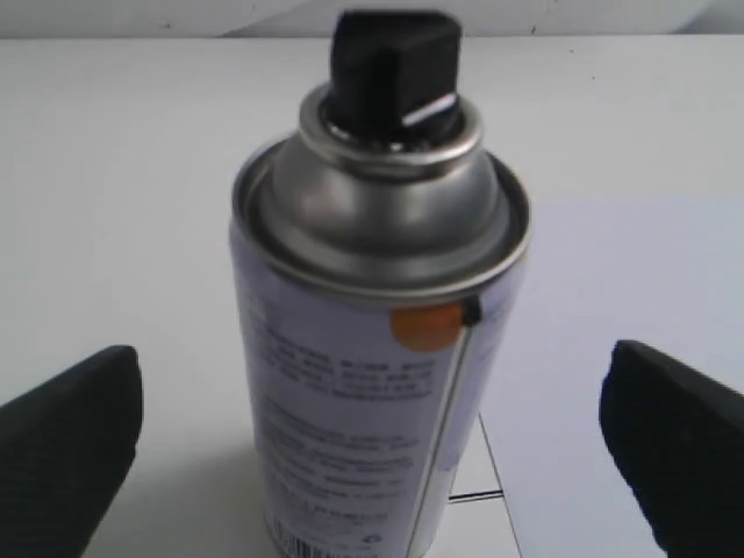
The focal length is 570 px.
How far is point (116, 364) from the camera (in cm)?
9.4
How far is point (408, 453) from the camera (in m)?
0.121
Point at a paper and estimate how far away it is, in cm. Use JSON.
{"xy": [649, 270], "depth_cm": 29.5}
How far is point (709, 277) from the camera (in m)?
0.293
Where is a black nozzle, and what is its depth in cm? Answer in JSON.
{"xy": [393, 58], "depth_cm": 8.2}
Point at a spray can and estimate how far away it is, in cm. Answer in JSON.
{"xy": [380, 227], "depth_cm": 9.2}
